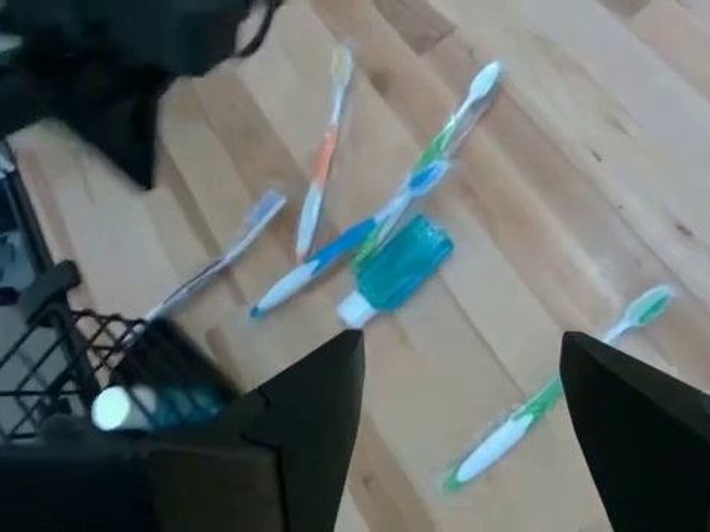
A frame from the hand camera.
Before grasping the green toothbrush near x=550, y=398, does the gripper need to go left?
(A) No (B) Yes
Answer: (A)
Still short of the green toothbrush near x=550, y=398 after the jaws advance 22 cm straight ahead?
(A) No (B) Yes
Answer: (A)
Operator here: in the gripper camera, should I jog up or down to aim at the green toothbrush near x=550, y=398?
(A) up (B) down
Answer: (B)
